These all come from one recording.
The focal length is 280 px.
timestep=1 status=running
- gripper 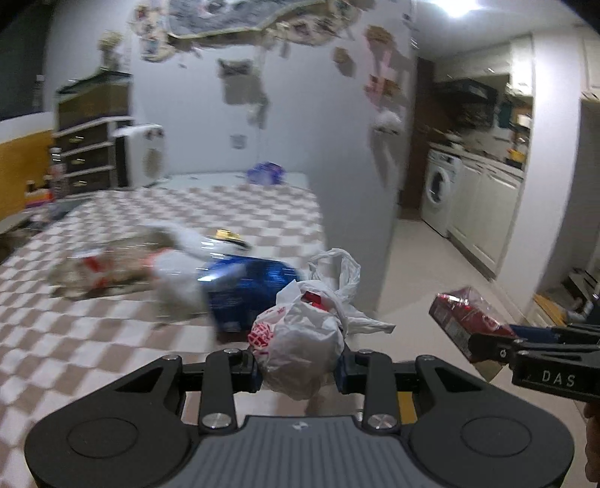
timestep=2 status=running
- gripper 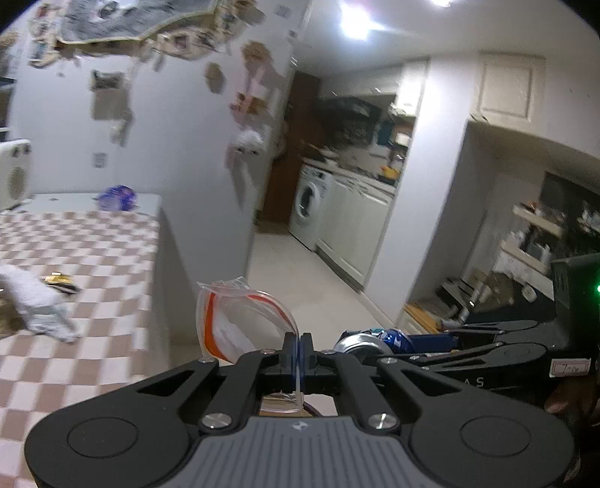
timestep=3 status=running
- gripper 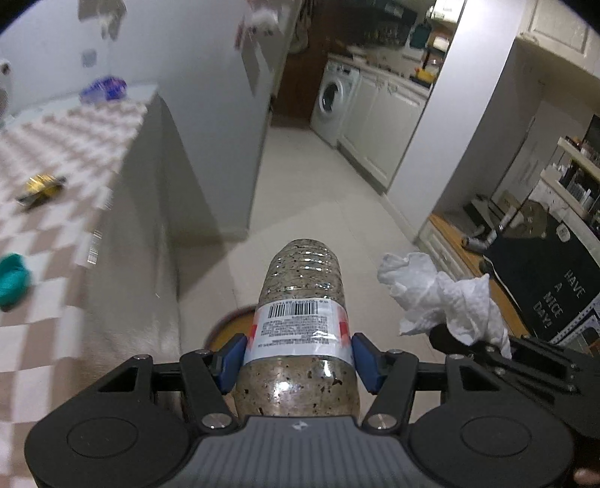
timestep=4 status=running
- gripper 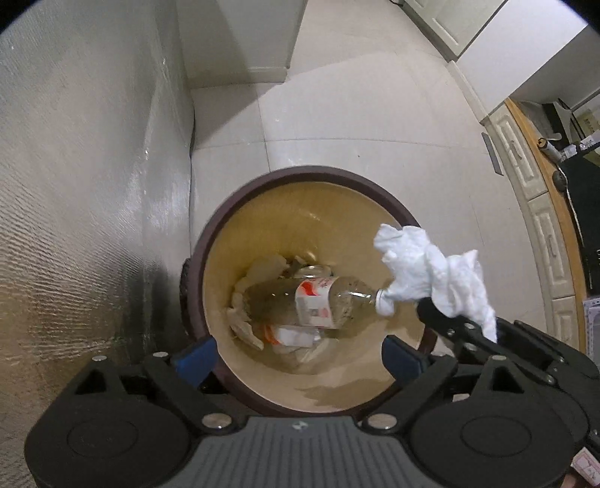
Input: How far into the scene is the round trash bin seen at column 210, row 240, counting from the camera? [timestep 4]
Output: Around 22.3 cm.
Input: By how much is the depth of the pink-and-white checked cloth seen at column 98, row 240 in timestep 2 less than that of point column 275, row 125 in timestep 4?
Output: 33.9 cm.
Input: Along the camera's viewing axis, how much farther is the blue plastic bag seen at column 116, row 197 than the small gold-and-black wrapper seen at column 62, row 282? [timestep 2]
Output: Around 34.8 cm.
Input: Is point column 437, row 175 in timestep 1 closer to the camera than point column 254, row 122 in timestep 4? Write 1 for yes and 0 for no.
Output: 0
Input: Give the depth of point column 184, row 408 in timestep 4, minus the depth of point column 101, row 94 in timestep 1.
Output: -63.1 cm.
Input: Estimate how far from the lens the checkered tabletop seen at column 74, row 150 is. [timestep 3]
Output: Around 30.6 cm.
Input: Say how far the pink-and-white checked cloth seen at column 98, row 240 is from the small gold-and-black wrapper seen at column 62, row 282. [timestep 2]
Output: Around 22.0 cm.
